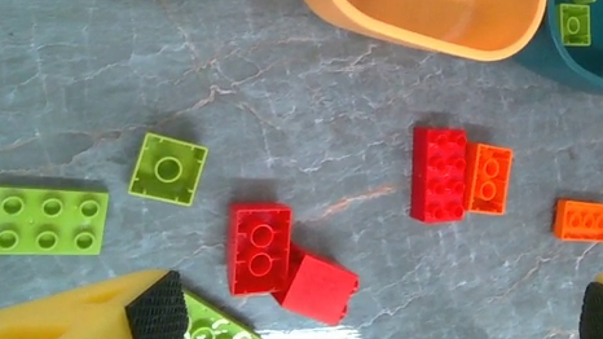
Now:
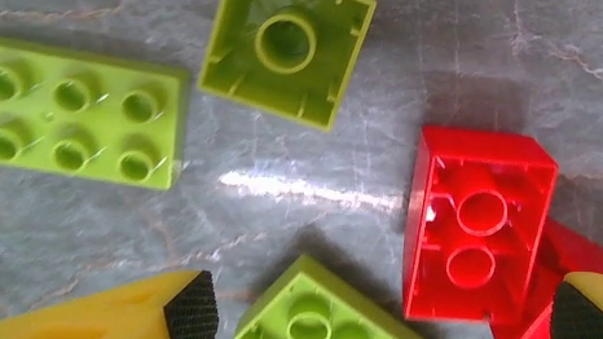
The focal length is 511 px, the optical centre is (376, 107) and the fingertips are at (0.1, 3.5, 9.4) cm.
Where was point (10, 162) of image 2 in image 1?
[9, 250]
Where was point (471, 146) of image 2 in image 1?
[254, 206]
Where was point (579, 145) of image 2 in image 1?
[304, 205]
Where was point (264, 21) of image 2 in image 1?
[158, 160]
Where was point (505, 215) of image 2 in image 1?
[272, 237]
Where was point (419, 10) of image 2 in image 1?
[223, 151]
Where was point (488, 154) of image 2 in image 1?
[262, 208]
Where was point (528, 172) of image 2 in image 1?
[280, 214]
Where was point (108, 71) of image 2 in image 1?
[68, 193]
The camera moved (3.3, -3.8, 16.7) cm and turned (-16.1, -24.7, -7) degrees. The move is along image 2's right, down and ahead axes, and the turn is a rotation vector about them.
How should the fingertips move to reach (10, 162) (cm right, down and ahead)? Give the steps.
In image 1: (9, 250)
Lens distortion: small
Without the rotation = (9, 250) rotated by (16.1, 24.7, 7) degrees = (279, 65)
Disparity in x = 279 - 10 = 269 px
Pixels from centre = 279 - 376 = -97 px
Depth = (focal length * move right - pixels from centre * move ahead) / disparity = (511 * 3.3 - (-97) * 16.7) / 269 = (1686.3 - (-1619.9)) / 269 = 3306.2 / 269 = 12.3 cm
Right of the camera = (x - centre x) * depth / focal length = (10 - 376) * 12.3 / 511 = -8.8 cm
Down from the camera = (y - centre y) * depth / focal length = (162 - 107) * 12.3 / 511 = 1.3 cm
From the fingertips = (right, down, depth) - fingertips = (-8.8, 1.3, 12.3) - (0.1, 3.5, 9.4) = (-8.9, -2.2, 2.9) cm
Between the fingers? no
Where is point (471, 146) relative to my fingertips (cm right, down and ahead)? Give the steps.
In image 1: (254, 206)
Lens distortion: small
Without the rotation = (254, 206) rotated by (16.1, 24.7, 7) degrees = (477, 57)
Disparity in y = 57 - 146 = -89 px
Pixels from centre = 57 - 107 = -50 px
Depth = (focal length * move down - pixels from centre * move ahead) / disparity = (511 * (-3.8) - (-50) * 16.7) / (-89) = (-1941.8 - (-835)) / (-89) = -1106.8 / (-89) = 12.4 cm
Right of the camera = (x - centre x) * depth / focal length = (471 - 376) * 12.4 / 511 = 2.3 cm
Down from the camera = (y - centre y) * depth / focal length = (146 - 107) * 12.4 / 511 = 0.9 cm
From the fingertips = (right, down, depth) - fingertips = (2.3, 0.9, 12.4) - (0.1, 3.5, 9.4) = (2.2, -2.6, 3.0) cm
Between the fingers? no
